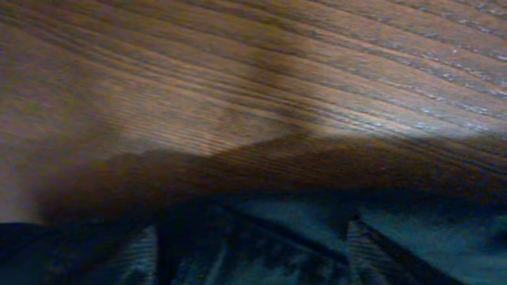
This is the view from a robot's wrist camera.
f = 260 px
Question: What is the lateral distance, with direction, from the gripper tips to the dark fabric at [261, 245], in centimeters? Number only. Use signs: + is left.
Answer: -0.4

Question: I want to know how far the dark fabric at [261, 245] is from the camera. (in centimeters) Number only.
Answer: 9.7

